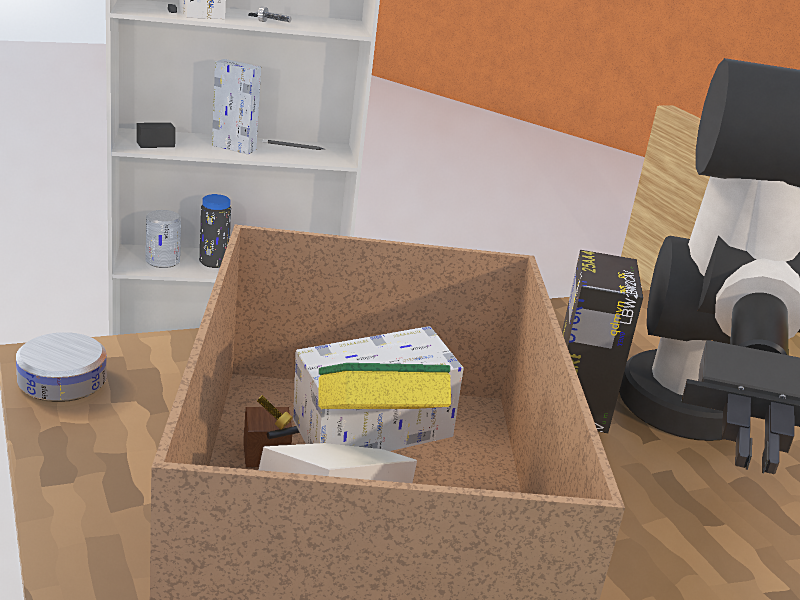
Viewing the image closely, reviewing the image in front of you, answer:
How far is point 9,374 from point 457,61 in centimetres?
407.0

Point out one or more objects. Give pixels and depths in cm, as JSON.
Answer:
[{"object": "sponge", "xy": [384, 386], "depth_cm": 72.6}, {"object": "box", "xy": [602, 327], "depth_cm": 97.0}]

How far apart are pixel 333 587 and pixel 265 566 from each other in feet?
0.157

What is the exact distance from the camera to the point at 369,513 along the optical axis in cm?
62.4

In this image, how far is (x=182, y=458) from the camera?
2.285 ft

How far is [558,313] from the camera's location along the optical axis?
1266mm

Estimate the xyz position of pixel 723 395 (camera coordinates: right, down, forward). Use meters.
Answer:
(0.277, 0.082, 0.837)

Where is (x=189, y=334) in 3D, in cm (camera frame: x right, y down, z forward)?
(-23.7, 3.9, 110.0)

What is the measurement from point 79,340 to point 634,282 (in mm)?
563

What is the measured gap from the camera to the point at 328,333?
101.1 cm

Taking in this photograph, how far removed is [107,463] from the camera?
87.5 cm

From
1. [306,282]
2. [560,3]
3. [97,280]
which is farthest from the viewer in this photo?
[560,3]

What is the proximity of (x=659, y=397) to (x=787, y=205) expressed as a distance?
0.795ft

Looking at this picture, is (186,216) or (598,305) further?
(186,216)

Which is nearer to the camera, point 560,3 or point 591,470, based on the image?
point 591,470

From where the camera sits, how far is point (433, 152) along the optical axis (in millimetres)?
4056

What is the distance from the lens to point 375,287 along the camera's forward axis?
0.989 m

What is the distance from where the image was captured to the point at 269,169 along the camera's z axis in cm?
219.1
